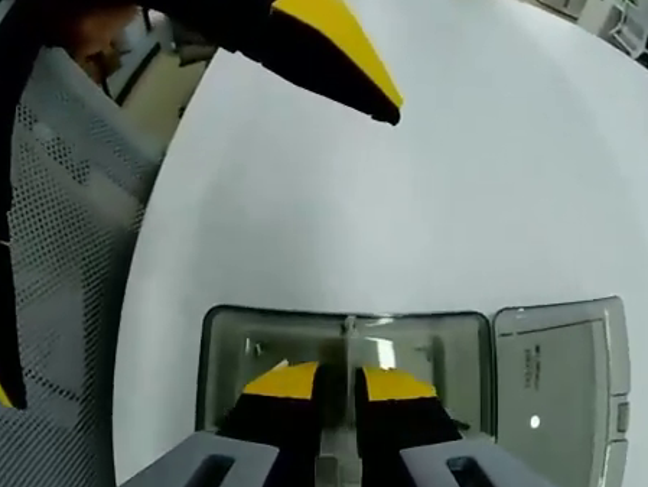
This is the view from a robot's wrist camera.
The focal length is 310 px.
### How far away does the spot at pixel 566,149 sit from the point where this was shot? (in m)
0.211 meters from the camera.

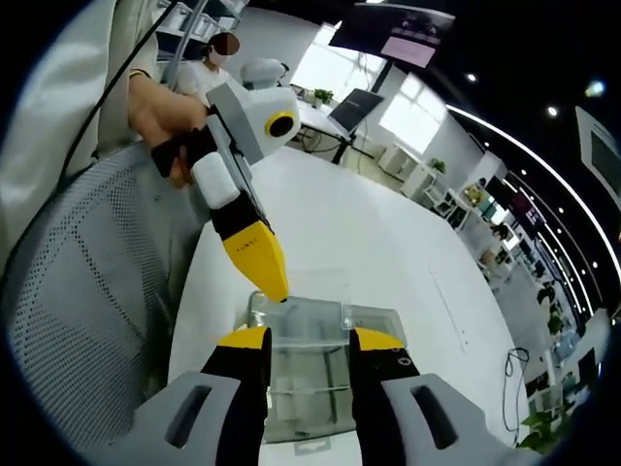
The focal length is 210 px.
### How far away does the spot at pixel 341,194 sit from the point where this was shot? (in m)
0.598 meters from the camera.

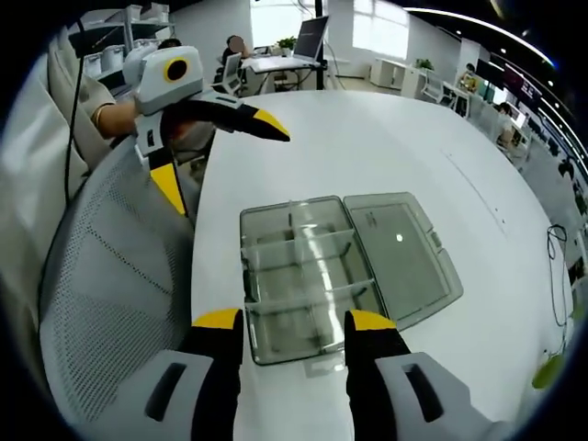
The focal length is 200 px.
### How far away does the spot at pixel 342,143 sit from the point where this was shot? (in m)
0.375 meters from the camera.

